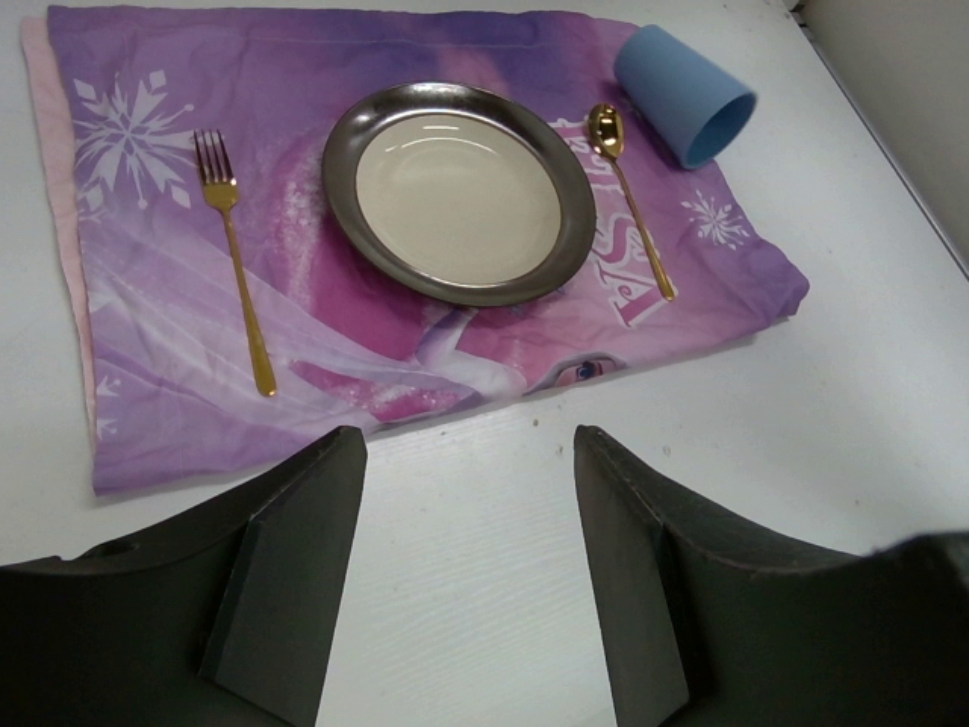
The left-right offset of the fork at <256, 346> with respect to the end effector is 15 cm to the left.
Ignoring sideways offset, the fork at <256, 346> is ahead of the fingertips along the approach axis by 18 cm.
